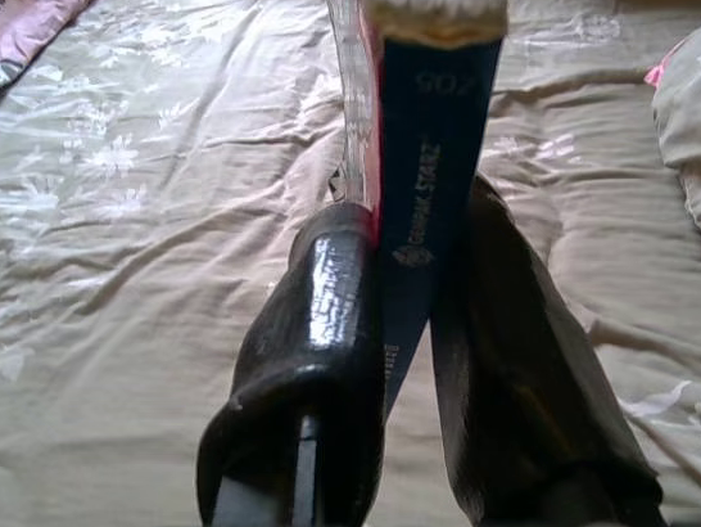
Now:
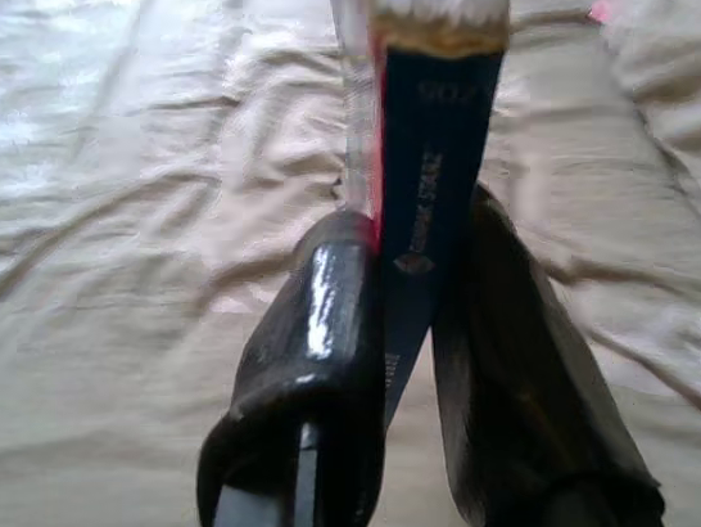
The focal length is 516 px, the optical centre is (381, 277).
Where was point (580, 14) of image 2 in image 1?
[636, 76]
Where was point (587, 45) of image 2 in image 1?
[638, 109]
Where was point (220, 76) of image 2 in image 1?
[293, 115]
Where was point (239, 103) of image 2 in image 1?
[307, 143]
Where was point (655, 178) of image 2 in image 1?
[686, 251]
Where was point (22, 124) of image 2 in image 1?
[124, 150]
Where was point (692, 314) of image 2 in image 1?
out of view
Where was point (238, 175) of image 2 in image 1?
[301, 212]
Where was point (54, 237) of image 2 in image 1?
[144, 257]
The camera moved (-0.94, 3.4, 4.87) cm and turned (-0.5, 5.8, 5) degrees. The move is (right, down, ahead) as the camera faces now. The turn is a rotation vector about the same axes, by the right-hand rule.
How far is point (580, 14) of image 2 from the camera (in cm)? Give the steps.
Same point in image 1: (636, 76)
Lens distortion: small
Without the rotation = (636, 76) rotated by (0.5, -5.8, -5) degrees = (557, 61)
Parallax in y = 61 - 14 = 47 px
Pixels from centre = 61 - 277 = -216 px
Depth = (focal length · move down - pixels from centre · move ahead) / parallax = (516 · 3.4 - (-216) · 4.87) / 47 = (1754.4 - (-1051.92)) / 47 = 2806.32 / 47 = 59.7 cm
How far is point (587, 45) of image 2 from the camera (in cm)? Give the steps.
Same point in image 1: (638, 109)
Lens distortion: small
Without the rotation = (638, 109) rotated by (0.5, -5.8, -5) degrees = (562, 92)
Parallax in y = 92 - 45 = 47 px
Pixels from centre = 92 - 277 = -185 px
Depth = (focal length · move down - pixels from centre · move ahead) / parallax = (516 · 3.4 - (-185) · 4.87) / 47 = (1754.4 - (-900.95)) / 47 = 2655.35 / 47 = 56.5 cm
